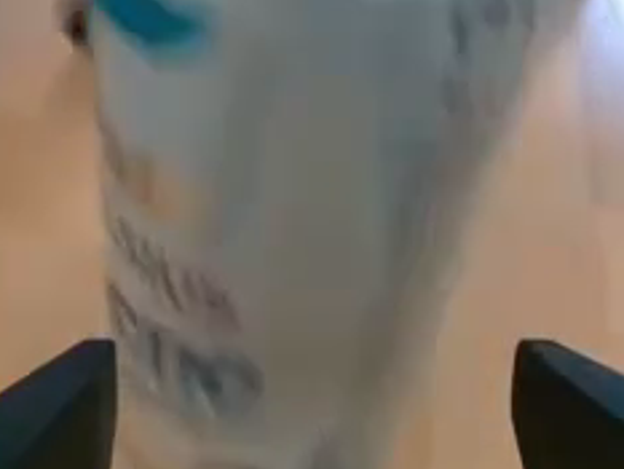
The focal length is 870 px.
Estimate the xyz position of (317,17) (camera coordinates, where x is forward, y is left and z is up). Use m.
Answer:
(0.079, 0.000, 0.020)

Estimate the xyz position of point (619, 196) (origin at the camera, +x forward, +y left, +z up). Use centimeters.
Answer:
(29.2, -9.9, 1.2)

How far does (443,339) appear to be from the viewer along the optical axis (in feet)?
0.793

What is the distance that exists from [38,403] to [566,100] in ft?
0.916

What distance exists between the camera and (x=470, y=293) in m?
0.254

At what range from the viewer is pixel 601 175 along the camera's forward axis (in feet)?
0.980

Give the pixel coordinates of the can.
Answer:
(303, 135)

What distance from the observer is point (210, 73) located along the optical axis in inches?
3.31

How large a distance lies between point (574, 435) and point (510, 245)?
0.181 metres

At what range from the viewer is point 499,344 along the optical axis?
0.242 metres

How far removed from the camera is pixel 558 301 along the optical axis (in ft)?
0.842

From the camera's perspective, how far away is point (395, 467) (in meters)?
0.211

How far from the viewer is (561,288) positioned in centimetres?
26.0
